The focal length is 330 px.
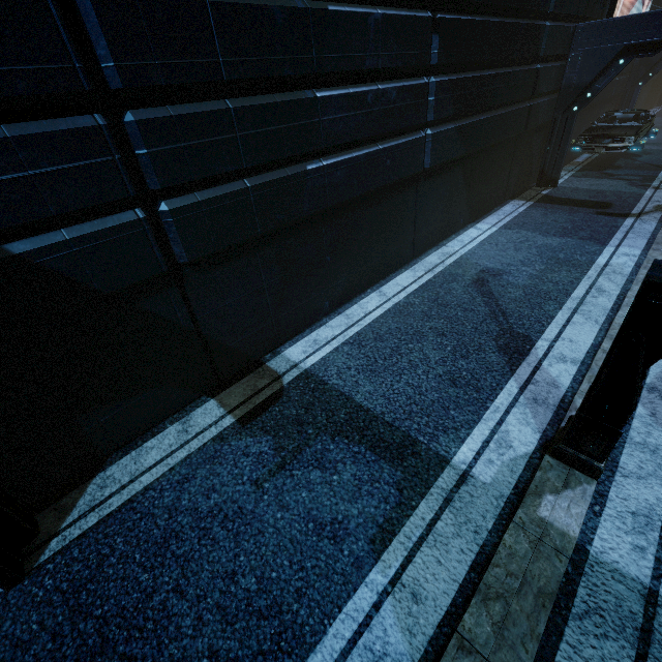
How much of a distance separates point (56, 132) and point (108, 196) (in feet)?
2.07

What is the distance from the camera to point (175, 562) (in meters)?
3.64

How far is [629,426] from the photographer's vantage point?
4.47 metres

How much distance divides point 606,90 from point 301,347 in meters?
20.8

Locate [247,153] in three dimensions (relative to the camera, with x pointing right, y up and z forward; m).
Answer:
(-1.12, 2.39, 4.46)

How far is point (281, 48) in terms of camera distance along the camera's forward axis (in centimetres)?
428

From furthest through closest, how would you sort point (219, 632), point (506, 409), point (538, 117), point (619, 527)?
point (538, 117), point (506, 409), point (619, 527), point (219, 632)

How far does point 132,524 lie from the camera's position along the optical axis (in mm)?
4008

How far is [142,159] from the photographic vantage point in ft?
12.1

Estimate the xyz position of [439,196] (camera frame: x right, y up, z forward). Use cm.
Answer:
(288, 360, 882)

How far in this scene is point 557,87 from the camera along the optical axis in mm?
11445

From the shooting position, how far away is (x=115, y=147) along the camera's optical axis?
3430 millimetres

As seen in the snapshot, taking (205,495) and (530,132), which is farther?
(530,132)

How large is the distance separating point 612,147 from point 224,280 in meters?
17.0

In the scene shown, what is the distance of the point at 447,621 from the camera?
3.05m

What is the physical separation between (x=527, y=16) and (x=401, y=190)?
20.8 ft

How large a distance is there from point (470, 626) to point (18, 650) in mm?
4252

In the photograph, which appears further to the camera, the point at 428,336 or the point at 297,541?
the point at 428,336

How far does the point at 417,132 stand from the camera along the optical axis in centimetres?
699

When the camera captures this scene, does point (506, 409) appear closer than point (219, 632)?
No

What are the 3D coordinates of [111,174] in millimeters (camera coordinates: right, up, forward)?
(-2314, 1650, 3484)

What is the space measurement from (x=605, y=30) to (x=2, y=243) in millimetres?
16123

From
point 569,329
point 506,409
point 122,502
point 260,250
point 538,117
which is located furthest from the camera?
point 538,117
